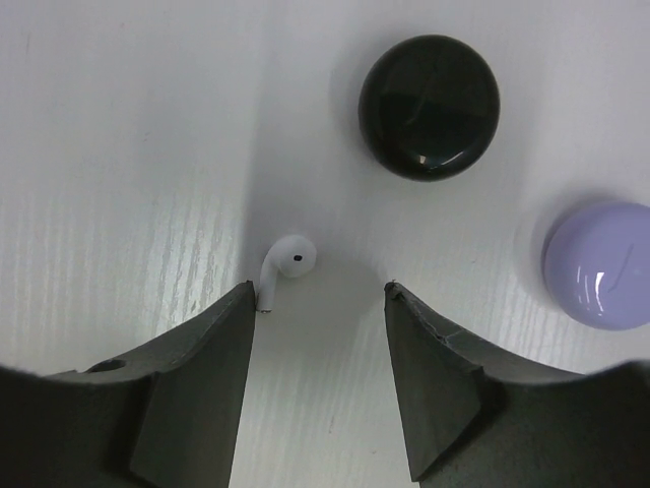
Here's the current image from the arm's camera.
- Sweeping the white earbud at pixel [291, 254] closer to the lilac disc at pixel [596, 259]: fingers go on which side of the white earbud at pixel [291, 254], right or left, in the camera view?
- Left
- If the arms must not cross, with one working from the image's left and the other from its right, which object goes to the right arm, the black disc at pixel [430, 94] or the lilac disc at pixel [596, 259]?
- The lilac disc
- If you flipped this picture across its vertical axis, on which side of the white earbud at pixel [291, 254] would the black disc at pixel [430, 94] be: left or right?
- Left
